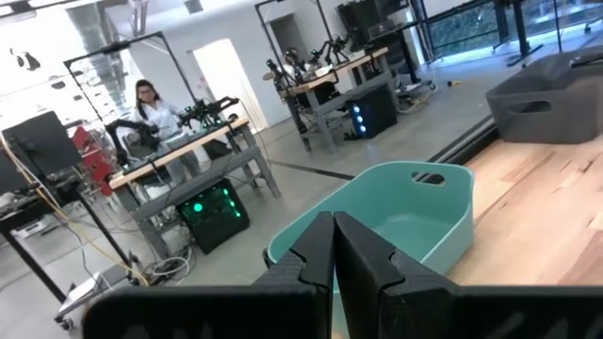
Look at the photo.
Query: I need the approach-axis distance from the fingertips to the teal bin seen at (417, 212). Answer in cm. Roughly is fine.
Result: 26
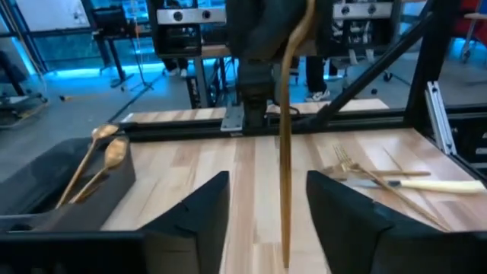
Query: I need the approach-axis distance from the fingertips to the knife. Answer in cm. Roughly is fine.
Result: 23
